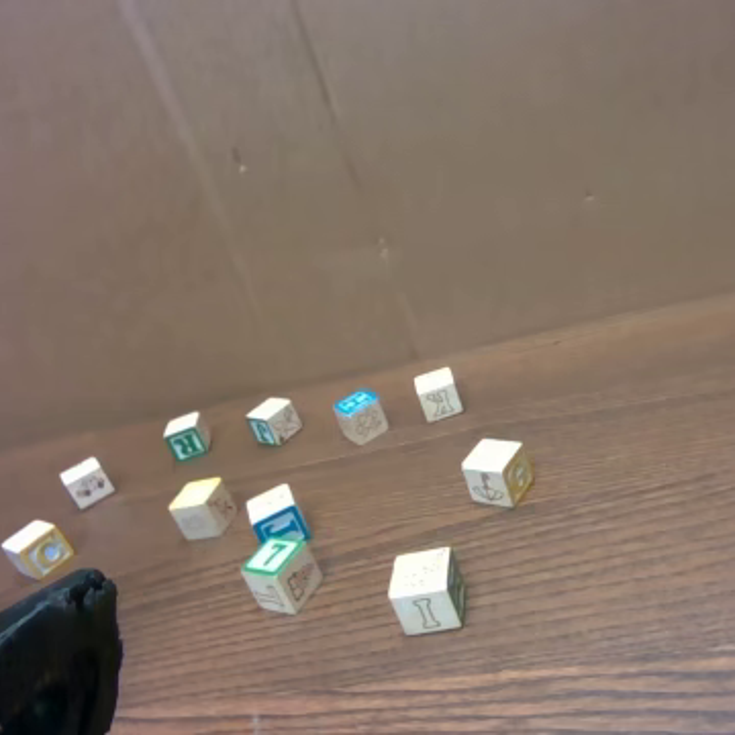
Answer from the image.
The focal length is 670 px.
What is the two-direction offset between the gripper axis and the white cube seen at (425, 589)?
Left by 0.020 m, down by 0.164 m
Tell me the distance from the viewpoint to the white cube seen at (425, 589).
0.326 m
